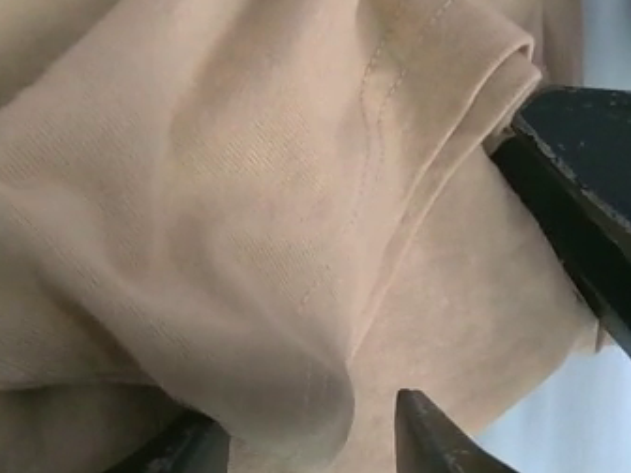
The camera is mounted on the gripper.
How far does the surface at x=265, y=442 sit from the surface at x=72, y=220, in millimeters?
around 52 mm
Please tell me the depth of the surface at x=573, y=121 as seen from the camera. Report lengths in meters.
around 0.186 m
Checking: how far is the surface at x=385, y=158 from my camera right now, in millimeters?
around 167 mm
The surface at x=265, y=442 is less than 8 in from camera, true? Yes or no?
yes
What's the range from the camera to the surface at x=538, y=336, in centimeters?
around 21.3 cm
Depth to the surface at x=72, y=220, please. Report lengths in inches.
around 4.1 in
